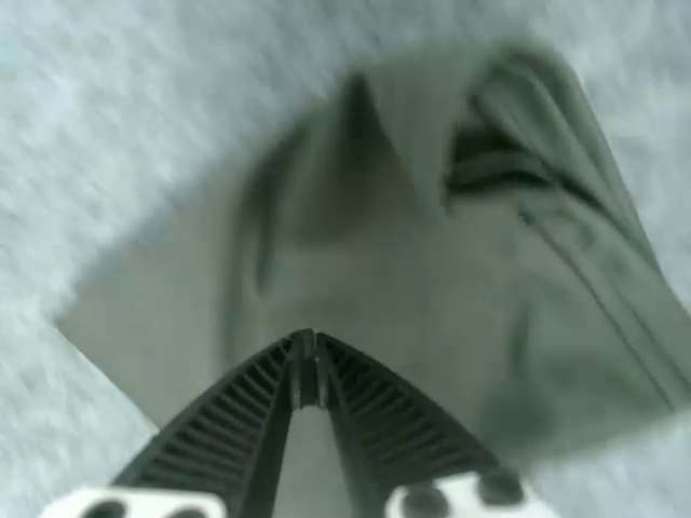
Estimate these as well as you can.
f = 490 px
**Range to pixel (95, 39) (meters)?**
Depth: 0.150 m.

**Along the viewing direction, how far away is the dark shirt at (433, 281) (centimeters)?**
Its depth is about 15.9 cm.

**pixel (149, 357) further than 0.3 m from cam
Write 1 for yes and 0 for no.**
0

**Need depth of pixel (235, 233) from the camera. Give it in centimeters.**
15.6 cm, roughly.

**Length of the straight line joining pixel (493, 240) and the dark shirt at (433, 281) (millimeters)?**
It's about 23 mm.

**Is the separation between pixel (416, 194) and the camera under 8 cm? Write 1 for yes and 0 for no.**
0

